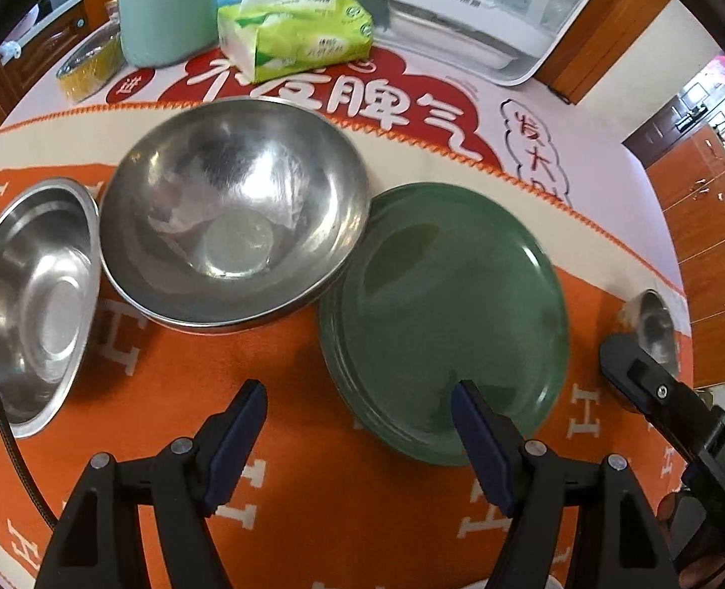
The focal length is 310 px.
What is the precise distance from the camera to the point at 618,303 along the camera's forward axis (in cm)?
24.2

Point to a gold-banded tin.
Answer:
(88, 66)

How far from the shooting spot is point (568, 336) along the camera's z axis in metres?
0.184

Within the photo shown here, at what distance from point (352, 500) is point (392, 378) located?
7.4 cm

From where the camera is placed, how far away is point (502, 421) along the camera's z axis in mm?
85

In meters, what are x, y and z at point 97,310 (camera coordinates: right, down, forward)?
(-0.162, 0.008, 0.137)

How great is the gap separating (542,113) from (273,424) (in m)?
0.474

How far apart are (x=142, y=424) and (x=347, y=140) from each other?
185mm

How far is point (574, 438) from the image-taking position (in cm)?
18.5

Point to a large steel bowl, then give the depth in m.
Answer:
[232,212], 0.143 m

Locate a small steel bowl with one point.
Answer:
[655, 322]

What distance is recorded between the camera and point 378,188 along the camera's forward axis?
20.7 centimetres

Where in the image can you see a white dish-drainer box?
(467, 11)

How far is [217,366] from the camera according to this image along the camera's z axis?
0.491ft

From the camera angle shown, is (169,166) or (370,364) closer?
(169,166)

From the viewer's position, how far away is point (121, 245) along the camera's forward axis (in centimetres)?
10.0

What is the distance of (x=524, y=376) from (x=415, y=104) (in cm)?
25.2

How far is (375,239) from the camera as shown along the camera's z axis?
0.594 feet

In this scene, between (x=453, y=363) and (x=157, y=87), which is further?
(x=157, y=87)

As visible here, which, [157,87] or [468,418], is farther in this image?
[157,87]

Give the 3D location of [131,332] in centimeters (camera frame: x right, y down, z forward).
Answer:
(-13.4, 2.1, 14.1)

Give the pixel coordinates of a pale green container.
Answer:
(166, 16)

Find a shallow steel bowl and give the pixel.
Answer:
[32, 307]
